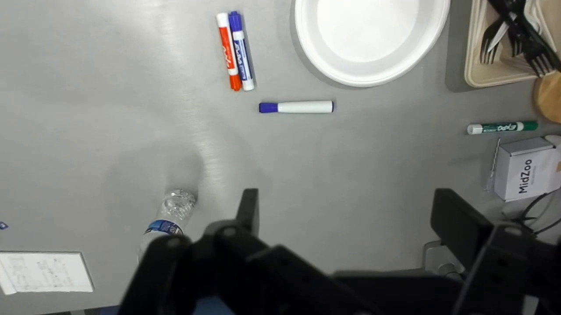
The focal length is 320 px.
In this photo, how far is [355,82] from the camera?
1.706 feet

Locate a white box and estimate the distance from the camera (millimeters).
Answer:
[528,170], 611 millimeters

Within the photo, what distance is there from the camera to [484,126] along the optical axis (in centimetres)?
58.3

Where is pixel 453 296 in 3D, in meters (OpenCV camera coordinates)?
(0.046, 0.037, 0.086)

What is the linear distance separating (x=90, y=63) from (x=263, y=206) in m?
0.405

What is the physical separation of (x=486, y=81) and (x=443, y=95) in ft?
0.225

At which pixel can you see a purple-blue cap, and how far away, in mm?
(269, 108), 547 mm

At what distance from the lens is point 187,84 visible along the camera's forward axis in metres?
0.541

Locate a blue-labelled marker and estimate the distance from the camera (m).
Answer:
[242, 54], 0.501 m

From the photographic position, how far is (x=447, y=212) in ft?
0.472

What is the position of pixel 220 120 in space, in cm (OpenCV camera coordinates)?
(-11.0, -6.8, 57.6)

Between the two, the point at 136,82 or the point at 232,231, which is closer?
the point at 232,231

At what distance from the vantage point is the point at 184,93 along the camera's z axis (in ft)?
1.796

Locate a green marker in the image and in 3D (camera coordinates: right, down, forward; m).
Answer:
(502, 128), at (0.397, -0.055, 0.582)

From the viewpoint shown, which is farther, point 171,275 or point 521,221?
point 521,221

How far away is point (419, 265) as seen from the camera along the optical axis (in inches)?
30.96

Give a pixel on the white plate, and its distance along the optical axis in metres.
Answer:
[372,26], 0.500 metres

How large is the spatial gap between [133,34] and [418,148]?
0.536 meters

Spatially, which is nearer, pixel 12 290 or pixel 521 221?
pixel 521 221

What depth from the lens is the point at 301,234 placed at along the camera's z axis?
72.3 cm

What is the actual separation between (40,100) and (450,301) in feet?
2.174

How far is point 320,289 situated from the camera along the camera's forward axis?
0.081 meters
